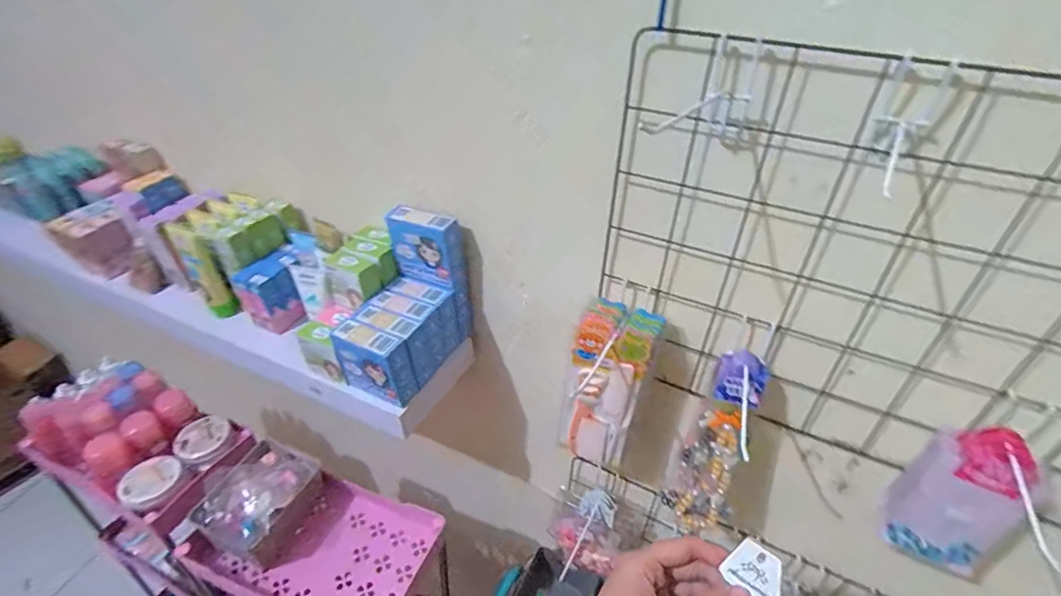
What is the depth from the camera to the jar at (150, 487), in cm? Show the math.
Edge pixels: (121, 504), (181, 461)
Actual span across the view ≈ 10.6 cm
Span in the image = √((181 - 121)² + (504 - 461)²) = 74 px
Focal length ≈ 510 px
Depth = focal length × actual span / span in the image = 510 × 10.6 / 74 = 73.1 cm
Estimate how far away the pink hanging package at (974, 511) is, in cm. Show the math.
Edge pixels: (1019, 434), (907, 554)
Actual span across the view ≈ 14.7 cm
Span in the image = √((1019 - 907)² + (554 - 434)²) = 164 px
Depth = focal length × actual span / span in the image = 510 × 14.7 / 164 = 45.7 cm
